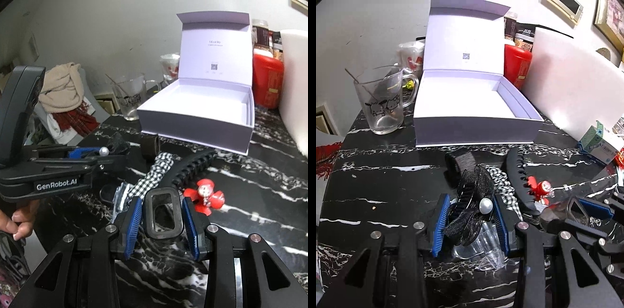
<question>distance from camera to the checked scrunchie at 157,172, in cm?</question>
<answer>18.8</answer>
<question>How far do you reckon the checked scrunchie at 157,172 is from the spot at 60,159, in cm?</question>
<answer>11.9</answer>
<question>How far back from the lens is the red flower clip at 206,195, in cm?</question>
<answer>15.7</answer>
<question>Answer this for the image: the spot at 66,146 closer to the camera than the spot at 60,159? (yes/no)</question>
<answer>no</answer>
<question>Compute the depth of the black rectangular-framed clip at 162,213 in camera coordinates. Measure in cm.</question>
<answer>17.9</answer>
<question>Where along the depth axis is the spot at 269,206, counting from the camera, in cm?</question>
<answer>14.5</answer>
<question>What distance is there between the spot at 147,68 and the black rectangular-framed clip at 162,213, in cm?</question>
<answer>75.4</answer>
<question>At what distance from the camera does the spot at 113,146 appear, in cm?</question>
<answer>17.4</answer>
